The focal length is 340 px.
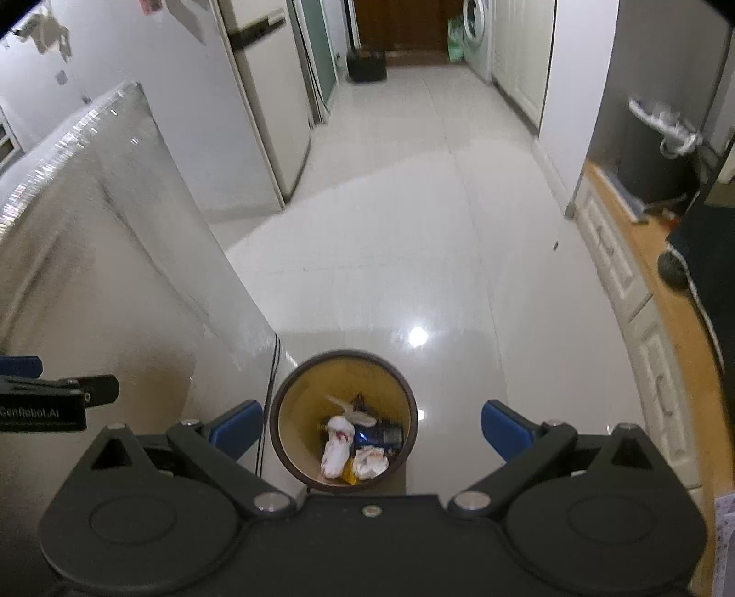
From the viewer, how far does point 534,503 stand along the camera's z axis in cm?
5.2

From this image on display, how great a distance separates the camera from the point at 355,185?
1.262 meters

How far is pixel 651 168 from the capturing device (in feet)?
2.137

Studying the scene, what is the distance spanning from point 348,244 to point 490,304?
1.592 feet

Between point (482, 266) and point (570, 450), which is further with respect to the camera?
point (482, 266)

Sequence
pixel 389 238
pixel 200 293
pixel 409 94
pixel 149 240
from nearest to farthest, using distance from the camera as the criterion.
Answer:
pixel 149 240
pixel 200 293
pixel 389 238
pixel 409 94

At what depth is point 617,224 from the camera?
76.4 cm

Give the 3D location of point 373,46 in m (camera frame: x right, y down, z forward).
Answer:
(-0.022, -2.261, 2.175)

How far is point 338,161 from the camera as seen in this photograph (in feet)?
4.513

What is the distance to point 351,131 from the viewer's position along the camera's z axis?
1524mm

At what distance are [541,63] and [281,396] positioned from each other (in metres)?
1.562

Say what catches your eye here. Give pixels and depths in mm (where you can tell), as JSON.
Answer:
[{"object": "washer", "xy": [475, 27]}, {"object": "panel", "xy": [137, 256], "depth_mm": 364}, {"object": "fridge", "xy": [271, 115], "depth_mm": 985}, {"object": "bin", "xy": [343, 415], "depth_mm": 666}, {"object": "floor", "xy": [413, 220], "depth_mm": 1125}]

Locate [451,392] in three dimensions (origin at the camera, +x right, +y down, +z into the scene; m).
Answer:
(0.185, 0.179, 0.807)

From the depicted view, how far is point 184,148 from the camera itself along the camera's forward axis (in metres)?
0.942

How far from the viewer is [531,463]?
68 mm

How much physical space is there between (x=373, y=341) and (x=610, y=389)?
0.667 meters

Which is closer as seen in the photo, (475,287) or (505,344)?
(505,344)

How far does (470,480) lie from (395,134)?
57.55 inches
